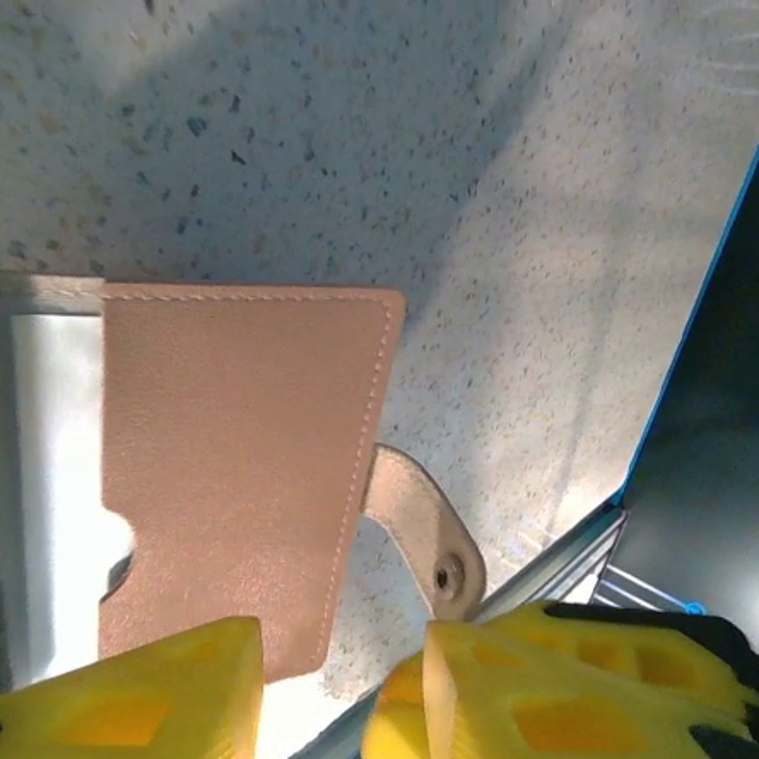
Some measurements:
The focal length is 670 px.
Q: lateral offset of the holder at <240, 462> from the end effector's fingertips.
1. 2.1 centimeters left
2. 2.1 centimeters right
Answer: 1
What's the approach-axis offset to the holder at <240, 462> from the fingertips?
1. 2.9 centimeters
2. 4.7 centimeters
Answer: 2
